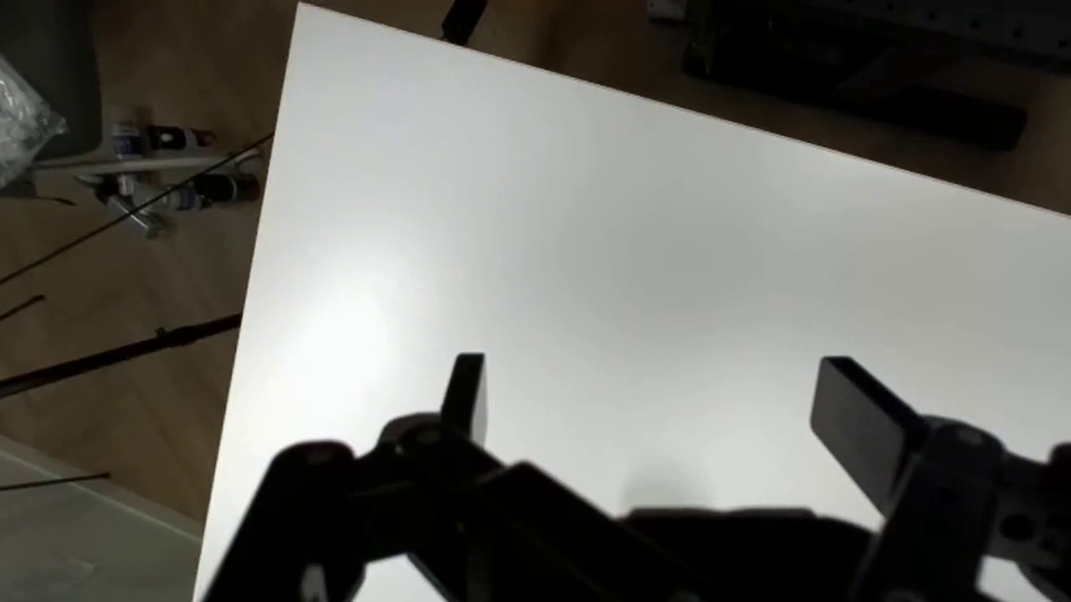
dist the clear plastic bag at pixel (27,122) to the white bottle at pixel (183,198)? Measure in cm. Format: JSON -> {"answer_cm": 44.5}
